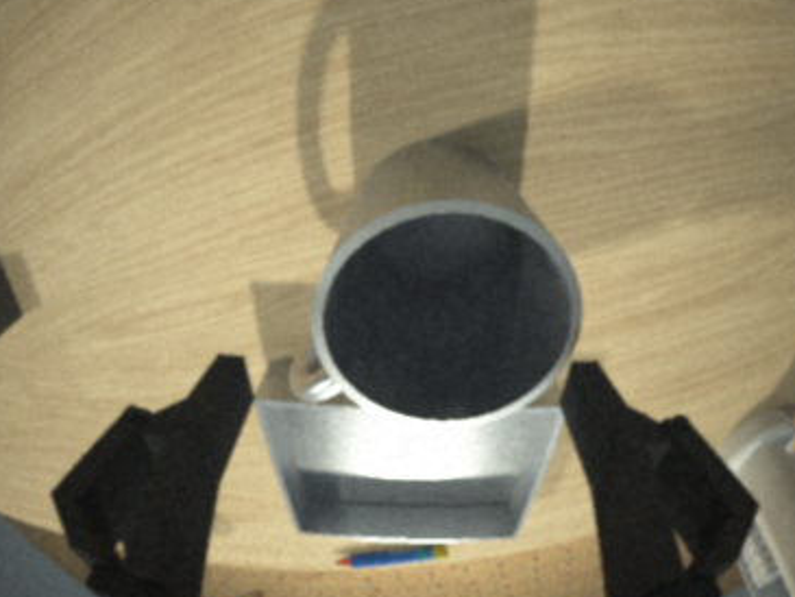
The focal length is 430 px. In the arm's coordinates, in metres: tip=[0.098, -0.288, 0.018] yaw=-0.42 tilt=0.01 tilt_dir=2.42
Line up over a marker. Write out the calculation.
Marker: at (395, 556)
Going straight down, the gripper lands at: (411, 258)
Offset right in the image ≈ -0.008 m
Offset up in the image ≈ -0.275 m
Image right, in the arm's axes = (cos(yaw), sin(yaw)) = (cos(-0.42), sin(-0.42)) = (0.913, -0.408)
Image up, in the arm's axes = (-sin(yaw), cos(yaw)) = (0.408, 0.913)
Move = offset right · image right + offset up · image up = -0.008 · (0.913, -0.408) + (-0.275) · (0.408, 0.913) = (-0.120, -0.248) m
New position = tip + move = (0.098, -0.288) + (-0.120, -0.248) = (-0.022, -0.536) m
Length of the move = √((-0.120)² + (-0.248)²) = 0.276 m
Lined up before moving (within 0.02 m)? 0.276 ≥ 0.02, so no
